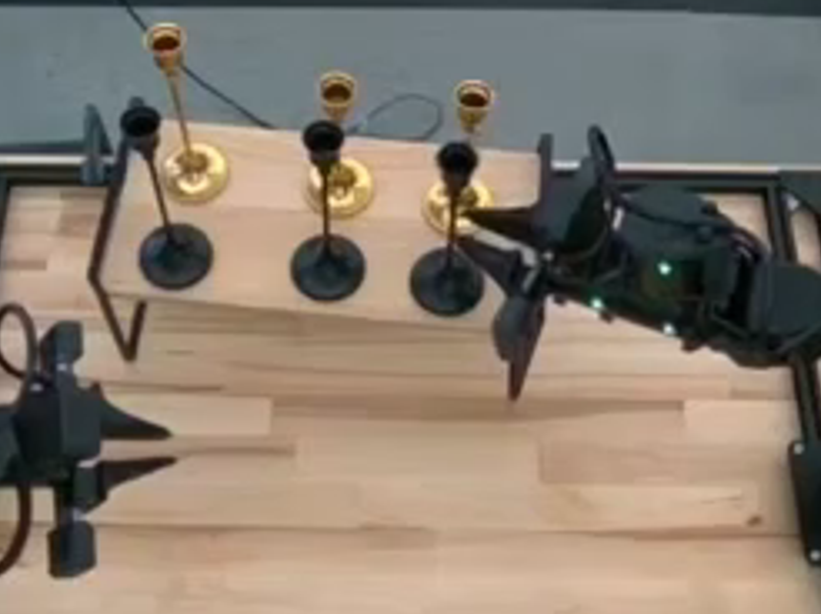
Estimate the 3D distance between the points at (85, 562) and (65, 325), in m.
0.17
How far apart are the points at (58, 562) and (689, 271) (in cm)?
48.2
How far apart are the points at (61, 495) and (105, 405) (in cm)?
7.1
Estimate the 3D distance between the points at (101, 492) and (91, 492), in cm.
0.8
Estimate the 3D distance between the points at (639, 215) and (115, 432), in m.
0.42
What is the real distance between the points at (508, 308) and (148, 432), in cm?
29.1
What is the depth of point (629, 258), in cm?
82.3
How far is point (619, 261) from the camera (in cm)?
82.4
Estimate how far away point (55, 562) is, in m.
0.73
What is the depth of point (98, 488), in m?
0.76
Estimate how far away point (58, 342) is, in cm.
76.8
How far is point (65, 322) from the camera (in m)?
0.77
